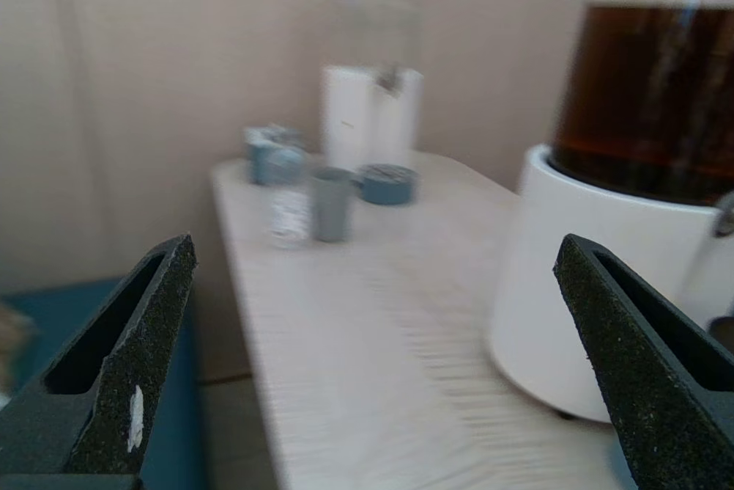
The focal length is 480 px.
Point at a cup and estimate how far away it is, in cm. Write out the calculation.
Position in the image: (332, 188)
Edges: (332, 167), (332, 241)
Apparent size = 241 - 167 = 74 px
Physical size ≈ 12.6 cm
Depth = focal length × physical size / apparent size = 480 × 12.6 / 74 = 81.7 cm
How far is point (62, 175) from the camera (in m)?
1.136
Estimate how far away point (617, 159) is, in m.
0.384
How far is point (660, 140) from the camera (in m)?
0.365
